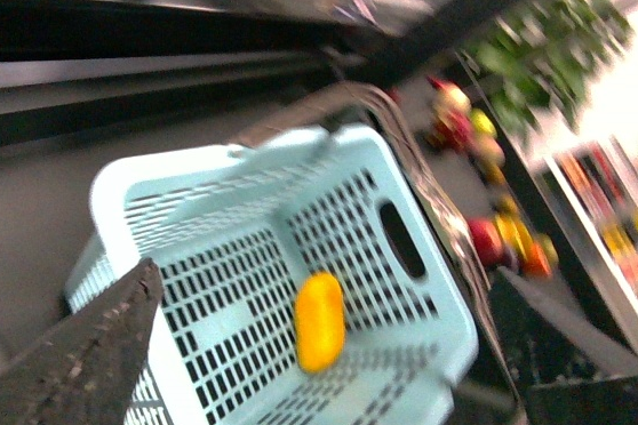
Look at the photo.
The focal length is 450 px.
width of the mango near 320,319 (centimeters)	6.6
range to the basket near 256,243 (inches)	23.6
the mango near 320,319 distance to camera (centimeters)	55.6
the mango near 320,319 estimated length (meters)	0.123
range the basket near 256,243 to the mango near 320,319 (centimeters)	12.7
